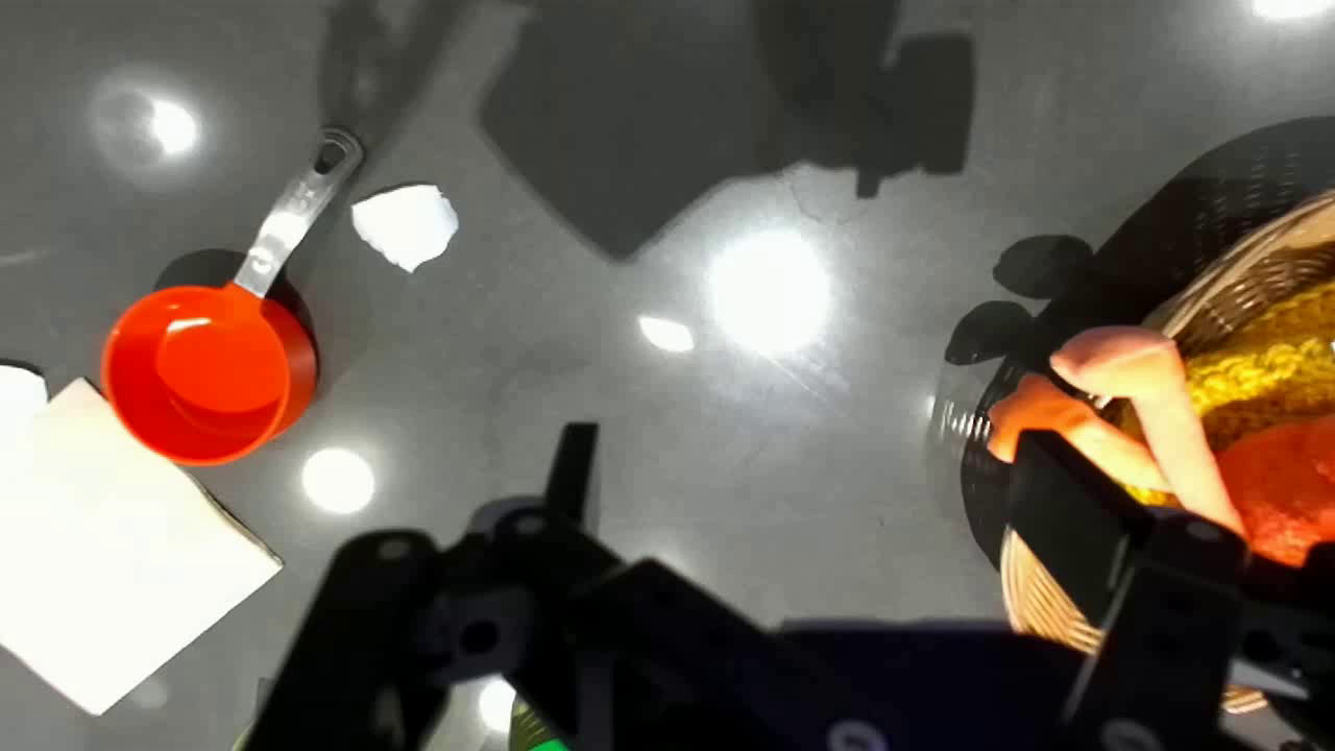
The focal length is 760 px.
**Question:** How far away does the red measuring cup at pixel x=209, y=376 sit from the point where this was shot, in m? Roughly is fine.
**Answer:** around 0.36 m

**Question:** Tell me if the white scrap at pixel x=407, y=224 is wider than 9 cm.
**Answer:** no

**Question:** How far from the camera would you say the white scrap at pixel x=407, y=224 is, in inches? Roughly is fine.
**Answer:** around 13 in

